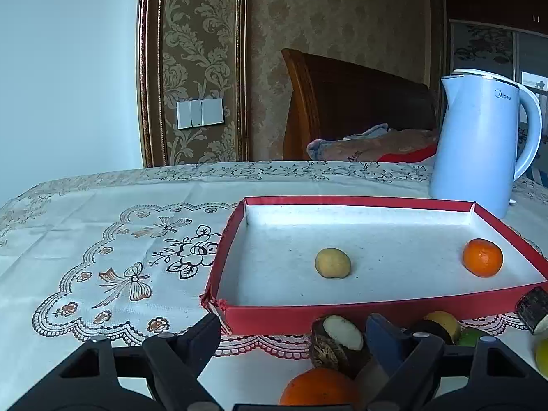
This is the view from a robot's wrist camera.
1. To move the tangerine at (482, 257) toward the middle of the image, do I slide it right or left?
Left.
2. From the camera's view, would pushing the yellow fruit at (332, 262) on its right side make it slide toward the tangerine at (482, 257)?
No.
